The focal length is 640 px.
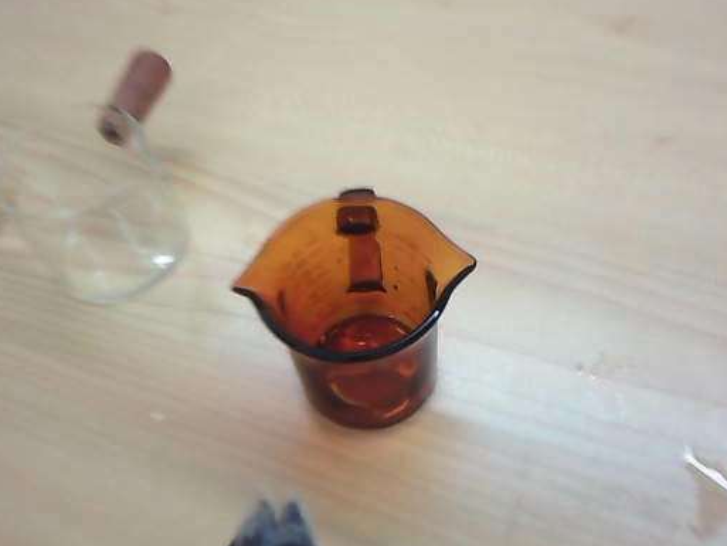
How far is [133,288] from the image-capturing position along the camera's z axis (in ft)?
0.878

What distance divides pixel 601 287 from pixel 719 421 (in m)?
0.060

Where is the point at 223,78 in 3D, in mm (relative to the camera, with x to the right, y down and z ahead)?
(-76, -105, 343)

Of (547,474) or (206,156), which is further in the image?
(206,156)

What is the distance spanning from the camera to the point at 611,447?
0.214 m

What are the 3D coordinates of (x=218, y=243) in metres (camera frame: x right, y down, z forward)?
(-0.063, -0.013, 0.279)

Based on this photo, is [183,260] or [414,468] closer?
[414,468]

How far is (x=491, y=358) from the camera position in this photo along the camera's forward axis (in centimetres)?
23.6

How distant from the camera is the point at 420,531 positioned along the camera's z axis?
0.673ft

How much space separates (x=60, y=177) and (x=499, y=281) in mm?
215

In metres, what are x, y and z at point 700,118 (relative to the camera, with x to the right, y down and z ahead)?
(0.150, -0.069, 0.292)

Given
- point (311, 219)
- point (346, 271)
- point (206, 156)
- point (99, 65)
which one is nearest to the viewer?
point (311, 219)

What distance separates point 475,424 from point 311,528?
0.064m

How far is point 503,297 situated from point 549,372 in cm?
3.4

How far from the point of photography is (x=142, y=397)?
24.0cm

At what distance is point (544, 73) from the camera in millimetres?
320

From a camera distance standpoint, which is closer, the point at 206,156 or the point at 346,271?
the point at 346,271

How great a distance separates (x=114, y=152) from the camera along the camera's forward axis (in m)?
0.318

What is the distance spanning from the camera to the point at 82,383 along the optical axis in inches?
9.67

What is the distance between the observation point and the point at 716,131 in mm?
288

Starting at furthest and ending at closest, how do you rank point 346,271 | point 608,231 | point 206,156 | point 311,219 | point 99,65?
point 99,65 > point 206,156 > point 608,231 > point 346,271 > point 311,219

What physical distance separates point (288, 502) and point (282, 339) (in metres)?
0.068

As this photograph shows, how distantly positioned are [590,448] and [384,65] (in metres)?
0.214
